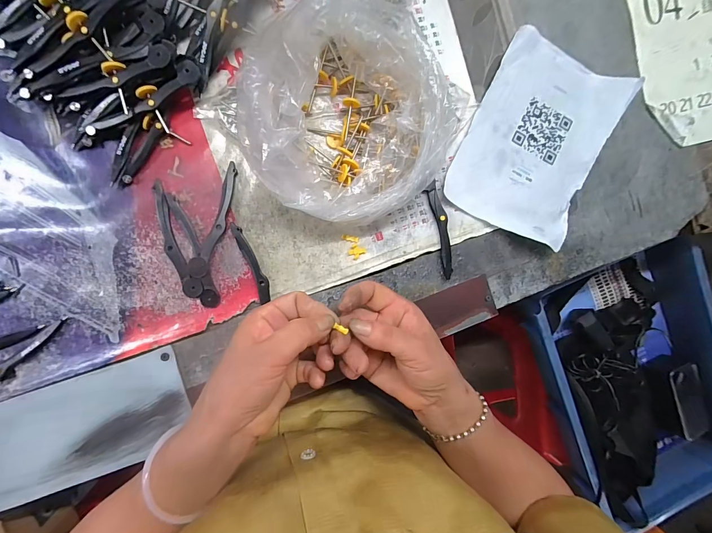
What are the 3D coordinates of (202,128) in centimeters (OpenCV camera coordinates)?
(-14.6, -13.1, 31.7)

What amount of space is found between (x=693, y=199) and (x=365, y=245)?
1.300ft

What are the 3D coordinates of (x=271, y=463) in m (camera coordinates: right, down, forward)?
(-0.066, 0.155, 0.262)

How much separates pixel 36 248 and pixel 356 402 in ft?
1.12

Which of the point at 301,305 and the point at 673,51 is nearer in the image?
the point at 301,305

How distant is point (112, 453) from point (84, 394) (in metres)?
0.06

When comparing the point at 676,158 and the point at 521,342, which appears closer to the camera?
the point at 676,158

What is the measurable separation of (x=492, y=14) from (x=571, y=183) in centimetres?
20.1

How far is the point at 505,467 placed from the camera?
307mm

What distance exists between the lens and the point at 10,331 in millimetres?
297

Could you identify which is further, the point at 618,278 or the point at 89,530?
the point at 618,278

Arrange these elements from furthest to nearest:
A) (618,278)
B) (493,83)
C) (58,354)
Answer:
1. (618,278)
2. (493,83)
3. (58,354)

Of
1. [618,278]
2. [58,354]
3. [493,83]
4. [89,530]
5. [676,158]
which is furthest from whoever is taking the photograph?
[618,278]

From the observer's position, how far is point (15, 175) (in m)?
0.29

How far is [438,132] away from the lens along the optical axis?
0.29 metres

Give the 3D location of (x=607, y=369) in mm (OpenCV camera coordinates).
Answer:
(412, 170, 545)

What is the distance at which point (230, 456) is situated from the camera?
0.23 m

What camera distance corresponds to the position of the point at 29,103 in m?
0.29

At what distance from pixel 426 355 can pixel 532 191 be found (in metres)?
0.23

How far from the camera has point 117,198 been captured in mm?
306

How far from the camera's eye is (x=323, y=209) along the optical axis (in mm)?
295

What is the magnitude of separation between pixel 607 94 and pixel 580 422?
448 millimetres

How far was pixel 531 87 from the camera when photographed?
0.36m
